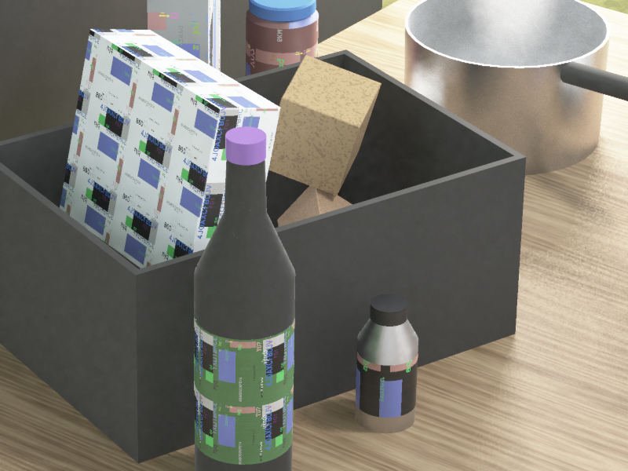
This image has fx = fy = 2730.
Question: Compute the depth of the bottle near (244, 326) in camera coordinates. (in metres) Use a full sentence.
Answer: The estimated depth of the bottle near (244, 326) from the camera is 2.03 meters.

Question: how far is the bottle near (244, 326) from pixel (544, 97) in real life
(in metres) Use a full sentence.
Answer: Between pixel (544, 97) and the bottle near (244, 326), the distance is 0.65 meters.

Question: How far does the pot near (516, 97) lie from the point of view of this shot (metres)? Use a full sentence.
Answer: Looking through the camera, the pot near (516, 97) is about 2.58 meters away.

